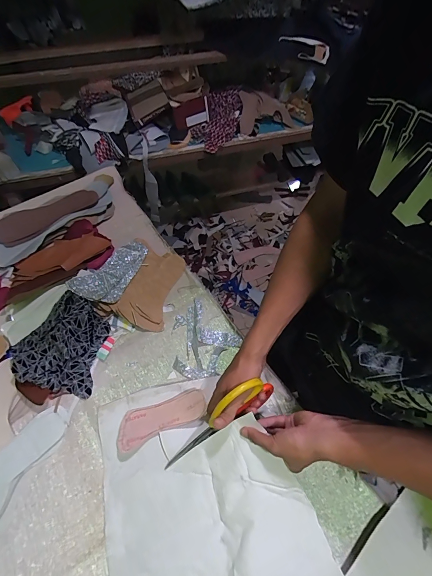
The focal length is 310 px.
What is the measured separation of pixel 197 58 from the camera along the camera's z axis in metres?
1.010

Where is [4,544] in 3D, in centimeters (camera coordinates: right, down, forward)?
(-31.6, 38.2, 47.6)

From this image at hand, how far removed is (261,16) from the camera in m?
1.135

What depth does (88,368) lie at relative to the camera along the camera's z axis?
1.991 ft

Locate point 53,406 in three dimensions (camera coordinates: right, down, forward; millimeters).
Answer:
(-296, 215, 573)

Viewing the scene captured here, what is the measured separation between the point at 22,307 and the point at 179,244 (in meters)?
1.135

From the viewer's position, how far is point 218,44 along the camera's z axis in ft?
3.729

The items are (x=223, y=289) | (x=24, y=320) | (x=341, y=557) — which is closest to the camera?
(x=341, y=557)

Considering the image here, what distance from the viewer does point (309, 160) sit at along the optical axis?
1.504 meters

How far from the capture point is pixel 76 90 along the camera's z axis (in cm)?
126.8

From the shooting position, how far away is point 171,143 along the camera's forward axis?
116.0cm

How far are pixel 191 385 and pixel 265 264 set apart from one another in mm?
1152

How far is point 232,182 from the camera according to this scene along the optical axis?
1665 mm

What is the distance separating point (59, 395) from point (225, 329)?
340mm

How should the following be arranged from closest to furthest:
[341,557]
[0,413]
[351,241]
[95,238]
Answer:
[351,241] < [341,557] < [0,413] < [95,238]

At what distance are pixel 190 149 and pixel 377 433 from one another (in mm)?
1081

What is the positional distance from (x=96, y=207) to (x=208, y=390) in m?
0.534

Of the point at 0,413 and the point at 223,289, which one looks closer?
the point at 0,413

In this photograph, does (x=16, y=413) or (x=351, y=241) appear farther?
(x=16, y=413)

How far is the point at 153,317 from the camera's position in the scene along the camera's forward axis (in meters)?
0.672

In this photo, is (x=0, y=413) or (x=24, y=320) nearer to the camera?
(x=0, y=413)

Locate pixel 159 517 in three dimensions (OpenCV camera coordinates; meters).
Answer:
(-0.088, 0.355, 0.499)

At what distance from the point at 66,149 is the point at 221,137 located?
22.12 inches
